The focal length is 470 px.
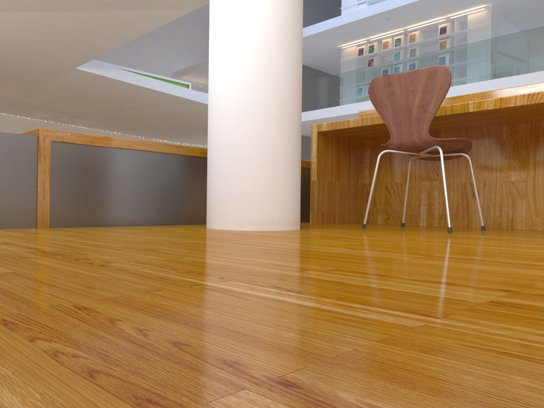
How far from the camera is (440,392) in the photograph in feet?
0.84

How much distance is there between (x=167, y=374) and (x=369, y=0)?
1248cm

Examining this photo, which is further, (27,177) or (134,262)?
(27,177)

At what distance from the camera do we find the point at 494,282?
2.11 feet

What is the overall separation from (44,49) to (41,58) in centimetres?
47

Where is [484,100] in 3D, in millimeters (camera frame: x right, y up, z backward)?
(966, 470, -2144)

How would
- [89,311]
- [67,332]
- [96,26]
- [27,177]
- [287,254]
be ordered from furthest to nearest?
1. [96,26]
2. [27,177]
3. [287,254]
4. [89,311]
5. [67,332]

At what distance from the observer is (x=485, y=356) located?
322 mm

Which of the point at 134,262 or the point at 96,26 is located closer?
the point at 134,262

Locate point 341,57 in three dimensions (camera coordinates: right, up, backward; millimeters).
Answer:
(1754, 3702, -11918)

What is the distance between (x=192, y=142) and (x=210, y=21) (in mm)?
13271

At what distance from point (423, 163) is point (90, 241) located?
6.99ft

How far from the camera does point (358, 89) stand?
10230 millimetres

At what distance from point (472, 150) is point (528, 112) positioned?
0.46m

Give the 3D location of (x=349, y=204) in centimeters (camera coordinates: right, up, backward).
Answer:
(50, -1, -306)

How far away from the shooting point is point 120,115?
1173cm

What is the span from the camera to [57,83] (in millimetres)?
9295

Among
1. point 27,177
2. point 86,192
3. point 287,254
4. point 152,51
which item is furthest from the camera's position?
point 152,51

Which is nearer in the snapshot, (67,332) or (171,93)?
(67,332)

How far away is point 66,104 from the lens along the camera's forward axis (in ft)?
35.4

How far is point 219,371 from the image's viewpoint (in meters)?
0.28

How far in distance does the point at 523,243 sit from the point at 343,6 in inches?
461

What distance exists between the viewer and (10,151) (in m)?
1.86
